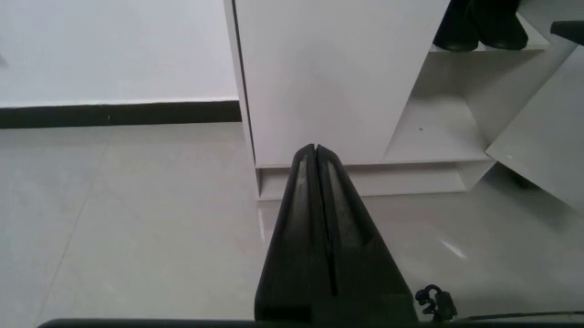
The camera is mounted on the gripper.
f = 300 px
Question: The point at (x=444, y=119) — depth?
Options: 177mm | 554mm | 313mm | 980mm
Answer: 554mm

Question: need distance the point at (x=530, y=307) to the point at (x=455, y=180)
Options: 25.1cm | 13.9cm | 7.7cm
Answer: 25.1cm

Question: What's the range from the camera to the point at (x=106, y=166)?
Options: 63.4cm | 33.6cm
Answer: 63.4cm

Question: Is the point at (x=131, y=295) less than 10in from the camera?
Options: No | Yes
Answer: No

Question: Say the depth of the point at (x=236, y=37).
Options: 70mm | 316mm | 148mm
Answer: 316mm

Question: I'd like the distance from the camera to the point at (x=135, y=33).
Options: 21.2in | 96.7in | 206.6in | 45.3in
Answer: 21.2in

